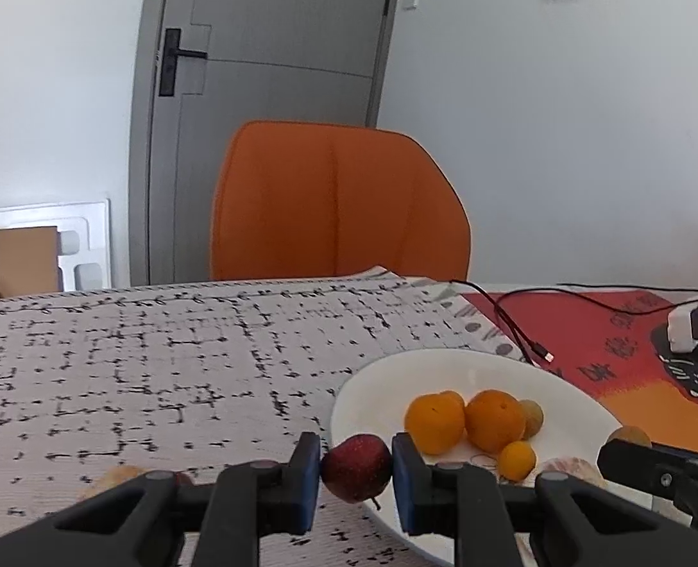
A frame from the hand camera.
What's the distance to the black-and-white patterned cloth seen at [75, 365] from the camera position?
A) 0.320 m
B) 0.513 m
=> A
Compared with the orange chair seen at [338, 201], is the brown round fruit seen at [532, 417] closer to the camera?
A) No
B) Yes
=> B
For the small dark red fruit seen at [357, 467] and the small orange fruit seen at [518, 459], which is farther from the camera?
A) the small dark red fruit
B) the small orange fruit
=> B
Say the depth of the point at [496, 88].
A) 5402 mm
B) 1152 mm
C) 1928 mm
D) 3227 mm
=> B
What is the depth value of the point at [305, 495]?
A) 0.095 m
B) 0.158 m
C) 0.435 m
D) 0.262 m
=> A
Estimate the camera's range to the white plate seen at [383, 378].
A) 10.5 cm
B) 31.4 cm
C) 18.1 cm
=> B
